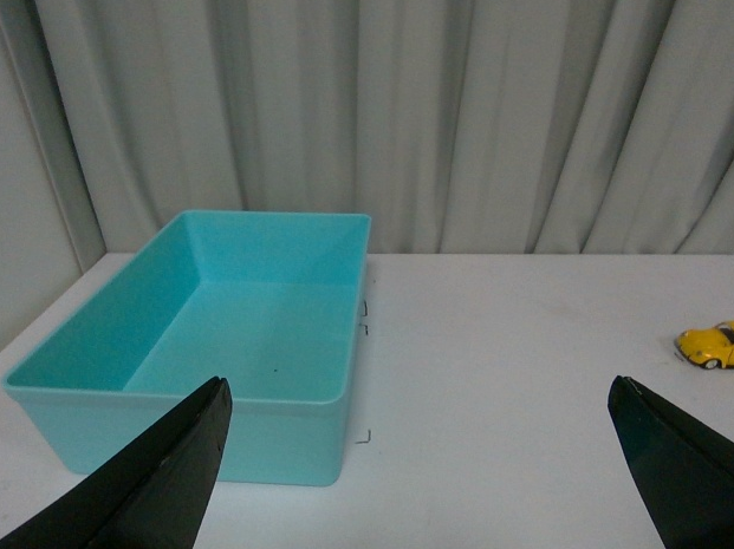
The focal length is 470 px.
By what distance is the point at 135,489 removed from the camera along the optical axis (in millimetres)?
67

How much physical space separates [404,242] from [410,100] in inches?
7.43

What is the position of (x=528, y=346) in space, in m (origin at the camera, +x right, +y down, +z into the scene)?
(0.183, 0.081, 0.529)

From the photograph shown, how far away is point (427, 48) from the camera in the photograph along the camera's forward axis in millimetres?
537

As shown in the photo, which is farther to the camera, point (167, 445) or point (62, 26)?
point (62, 26)

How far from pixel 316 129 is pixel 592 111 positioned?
34.1 cm

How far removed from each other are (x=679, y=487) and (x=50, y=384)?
0.412m

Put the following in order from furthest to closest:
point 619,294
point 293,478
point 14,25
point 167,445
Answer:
point 619,294, point 14,25, point 293,478, point 167,445

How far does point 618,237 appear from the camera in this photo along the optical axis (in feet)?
2.167

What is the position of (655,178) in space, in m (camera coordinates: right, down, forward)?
(0.380, -0.126, 0.616)

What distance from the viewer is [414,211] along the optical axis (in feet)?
2.094

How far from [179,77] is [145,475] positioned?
1.884ft

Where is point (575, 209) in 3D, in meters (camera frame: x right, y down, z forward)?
(0.286, -0.089, 0.645)

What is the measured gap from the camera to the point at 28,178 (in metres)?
0.556

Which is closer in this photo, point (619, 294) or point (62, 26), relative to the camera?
point (62, 26)

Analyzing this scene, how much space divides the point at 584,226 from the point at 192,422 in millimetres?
677

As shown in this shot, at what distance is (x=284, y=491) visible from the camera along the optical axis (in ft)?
1.205

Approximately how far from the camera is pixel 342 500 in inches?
14.18

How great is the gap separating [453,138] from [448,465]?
399 mm

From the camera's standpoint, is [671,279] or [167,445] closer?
[167,445]

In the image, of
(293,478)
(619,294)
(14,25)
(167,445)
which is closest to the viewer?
(167,445)

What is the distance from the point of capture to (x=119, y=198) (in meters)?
0.618

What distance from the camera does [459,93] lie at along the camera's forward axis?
574 millimetres
